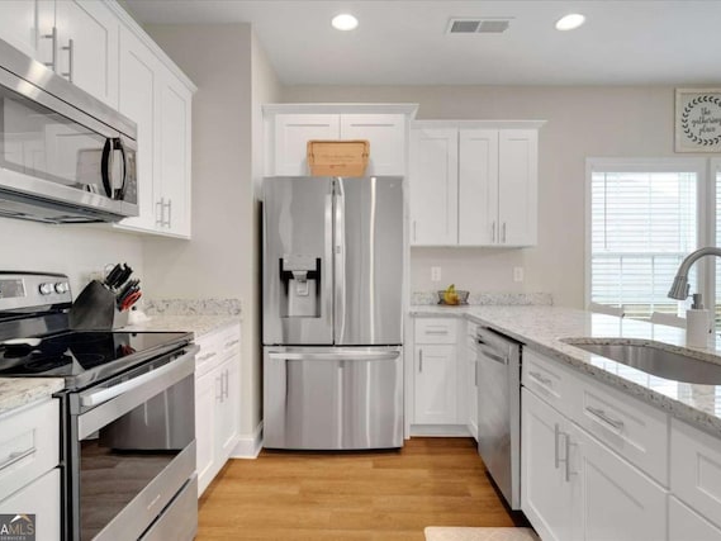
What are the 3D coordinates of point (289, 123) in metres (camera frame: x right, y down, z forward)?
(-0.52, -1.08, 3.18)

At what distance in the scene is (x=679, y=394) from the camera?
3.35 feet

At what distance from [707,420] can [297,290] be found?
2301 millimetres

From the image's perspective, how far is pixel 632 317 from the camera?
3.90 meters

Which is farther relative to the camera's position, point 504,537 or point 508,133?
point 508,133

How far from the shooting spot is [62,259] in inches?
81.9

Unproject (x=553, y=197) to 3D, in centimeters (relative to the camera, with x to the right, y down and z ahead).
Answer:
(171, -65, 387)

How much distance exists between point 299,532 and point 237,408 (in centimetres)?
94

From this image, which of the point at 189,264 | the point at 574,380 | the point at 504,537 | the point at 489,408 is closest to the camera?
the point at 574,380

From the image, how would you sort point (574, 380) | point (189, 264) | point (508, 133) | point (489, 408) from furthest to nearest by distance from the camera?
point (508, 133) > point (189, 264) > point (489, 408) > point (574, 380)

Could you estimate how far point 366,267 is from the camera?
286 centimetres

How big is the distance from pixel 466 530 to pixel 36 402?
6.13 feet

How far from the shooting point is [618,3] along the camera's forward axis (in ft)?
8.61

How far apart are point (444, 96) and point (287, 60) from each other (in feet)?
4.59

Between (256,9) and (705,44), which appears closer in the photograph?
(256,9)

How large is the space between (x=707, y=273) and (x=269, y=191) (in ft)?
12.5

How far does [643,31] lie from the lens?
9.65ft

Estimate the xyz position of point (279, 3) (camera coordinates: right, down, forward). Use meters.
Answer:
(-0.49, -1.60, 2.60)

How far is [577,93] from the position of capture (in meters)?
3.84

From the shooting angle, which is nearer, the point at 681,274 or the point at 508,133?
the point at 681,274

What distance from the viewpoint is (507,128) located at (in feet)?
11.4

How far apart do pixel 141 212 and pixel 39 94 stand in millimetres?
928

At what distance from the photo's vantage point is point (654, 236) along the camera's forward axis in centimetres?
388
